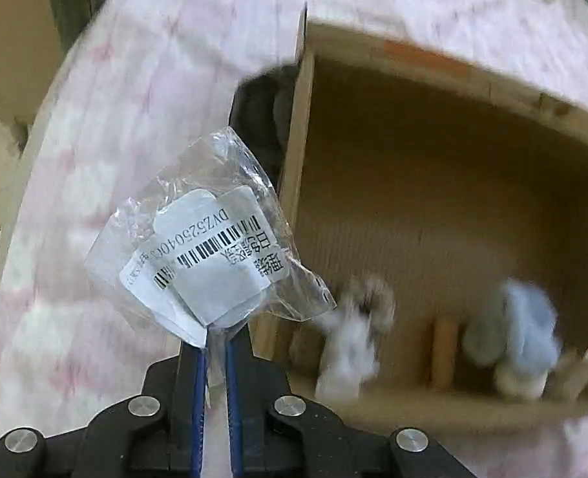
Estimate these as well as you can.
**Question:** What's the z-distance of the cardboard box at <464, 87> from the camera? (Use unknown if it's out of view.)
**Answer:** 213 millimeters

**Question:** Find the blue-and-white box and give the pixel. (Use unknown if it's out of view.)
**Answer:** unknown

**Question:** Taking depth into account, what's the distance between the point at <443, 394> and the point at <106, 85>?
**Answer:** 412 millimeters

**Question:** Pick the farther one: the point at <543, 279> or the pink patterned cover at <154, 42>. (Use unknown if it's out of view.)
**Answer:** the pink patterned cover at <154, 42>

